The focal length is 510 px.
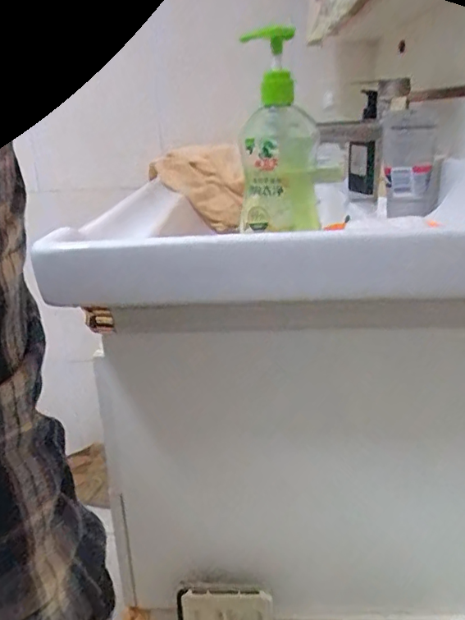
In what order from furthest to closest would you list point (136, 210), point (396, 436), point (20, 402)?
point (136, 210), point (396, 436), point (20, 402)

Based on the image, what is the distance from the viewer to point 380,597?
63.5 centimetres

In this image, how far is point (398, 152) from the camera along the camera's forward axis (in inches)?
25.37

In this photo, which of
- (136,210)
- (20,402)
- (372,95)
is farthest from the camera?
(136,210)

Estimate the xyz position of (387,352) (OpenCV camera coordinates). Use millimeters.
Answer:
(170, 47, 565)

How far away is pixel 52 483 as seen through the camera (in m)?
0.260

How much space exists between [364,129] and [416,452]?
49.6cm

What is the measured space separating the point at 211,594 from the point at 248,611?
0.050m

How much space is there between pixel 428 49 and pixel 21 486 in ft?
2.866

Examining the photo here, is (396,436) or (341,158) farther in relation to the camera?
(341,158)

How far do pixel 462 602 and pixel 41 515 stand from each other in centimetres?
57.8

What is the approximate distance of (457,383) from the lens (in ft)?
1.817

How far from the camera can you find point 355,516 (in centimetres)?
62.8

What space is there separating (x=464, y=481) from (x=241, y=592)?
0.283 meters

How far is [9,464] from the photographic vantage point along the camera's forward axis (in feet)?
0.786

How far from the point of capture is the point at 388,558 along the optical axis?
2.060ft

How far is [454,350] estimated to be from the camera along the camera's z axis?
0.544m

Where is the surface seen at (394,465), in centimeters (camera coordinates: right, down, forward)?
(18.8, 18.0, 60.3)

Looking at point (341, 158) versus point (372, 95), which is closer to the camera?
point (372, 95)

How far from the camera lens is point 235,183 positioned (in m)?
1.065

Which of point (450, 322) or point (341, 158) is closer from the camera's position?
point (450, 322)

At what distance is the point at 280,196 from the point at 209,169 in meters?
0.644

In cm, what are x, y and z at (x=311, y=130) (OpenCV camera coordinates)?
(7.2, -16.3, 46.6)
